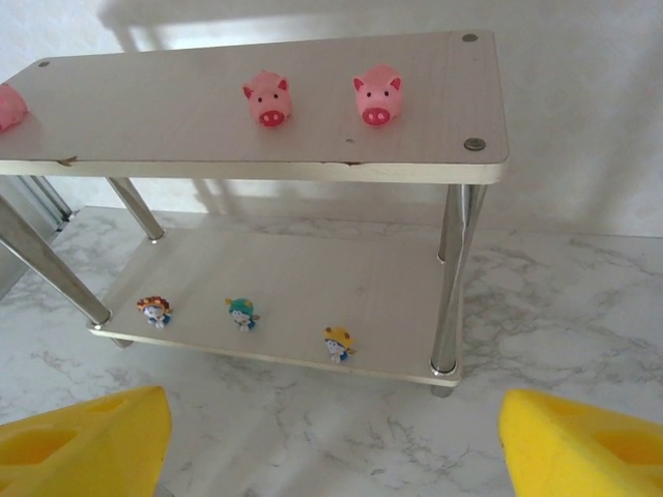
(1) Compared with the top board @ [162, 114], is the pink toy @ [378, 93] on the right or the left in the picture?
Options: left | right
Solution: right
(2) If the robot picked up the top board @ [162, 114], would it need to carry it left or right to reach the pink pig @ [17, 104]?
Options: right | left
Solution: left
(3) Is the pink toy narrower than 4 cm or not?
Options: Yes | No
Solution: Yes
